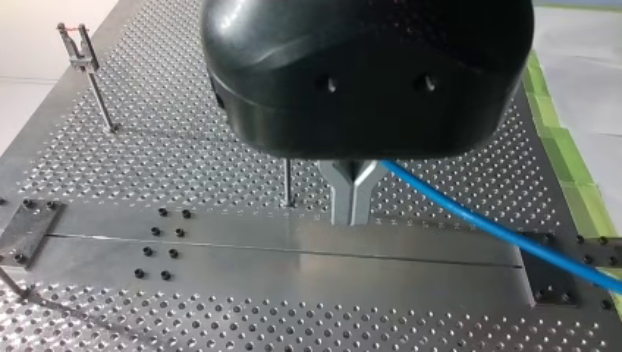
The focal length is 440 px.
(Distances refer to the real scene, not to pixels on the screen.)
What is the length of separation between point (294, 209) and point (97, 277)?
244 mm

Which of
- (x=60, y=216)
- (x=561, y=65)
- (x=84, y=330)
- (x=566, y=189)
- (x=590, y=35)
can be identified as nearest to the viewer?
(x=84, y=330)

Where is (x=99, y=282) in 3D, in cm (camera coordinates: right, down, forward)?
(-24.3, 10.9, 50.5)

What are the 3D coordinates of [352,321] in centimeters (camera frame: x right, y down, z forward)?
(4.1, 14.7, 48.1)

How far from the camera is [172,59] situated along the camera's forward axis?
2.651 feet

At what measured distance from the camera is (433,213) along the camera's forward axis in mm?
586

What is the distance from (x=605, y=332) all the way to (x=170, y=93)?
0.685 m

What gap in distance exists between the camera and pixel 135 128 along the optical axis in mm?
682

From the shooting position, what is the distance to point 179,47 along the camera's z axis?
0.836m

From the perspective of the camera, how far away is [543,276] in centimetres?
52.1

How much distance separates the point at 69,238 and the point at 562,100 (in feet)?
2.567

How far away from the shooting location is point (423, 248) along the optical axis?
548 millimetres

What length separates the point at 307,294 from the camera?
0.502 meters

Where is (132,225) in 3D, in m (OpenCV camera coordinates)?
(-0.228, 0.049, 0.560)

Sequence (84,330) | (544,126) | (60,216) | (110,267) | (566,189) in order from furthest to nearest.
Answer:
(544,126)
(566,189)
(60,216)
(110,267)
(84,330)

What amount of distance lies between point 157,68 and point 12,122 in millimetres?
260

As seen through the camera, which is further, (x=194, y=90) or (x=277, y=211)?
(x=194, y=90)

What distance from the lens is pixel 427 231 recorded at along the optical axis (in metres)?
0.566

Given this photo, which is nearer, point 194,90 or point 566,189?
point 566,189

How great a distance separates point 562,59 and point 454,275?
1.865 ft

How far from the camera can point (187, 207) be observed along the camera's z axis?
0.581 metres

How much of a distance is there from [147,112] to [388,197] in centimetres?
40.1

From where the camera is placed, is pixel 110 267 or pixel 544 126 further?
pixel 544 126
